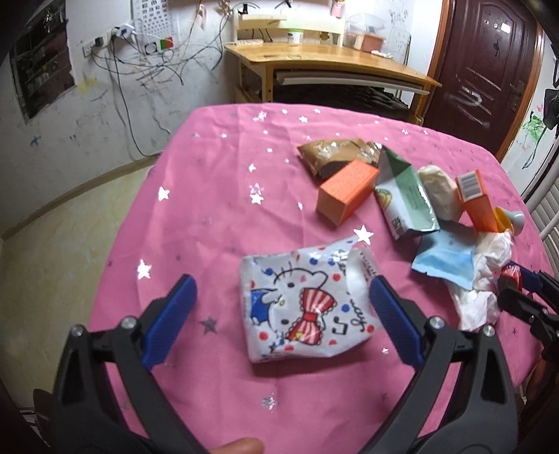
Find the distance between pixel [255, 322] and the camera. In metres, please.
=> 0.091
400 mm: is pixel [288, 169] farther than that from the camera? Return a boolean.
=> false
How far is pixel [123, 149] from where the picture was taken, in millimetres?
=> 1144
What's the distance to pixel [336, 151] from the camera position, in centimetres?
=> 18.1
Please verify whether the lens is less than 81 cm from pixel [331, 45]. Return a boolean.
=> false
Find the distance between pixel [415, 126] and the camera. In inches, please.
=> 10.9
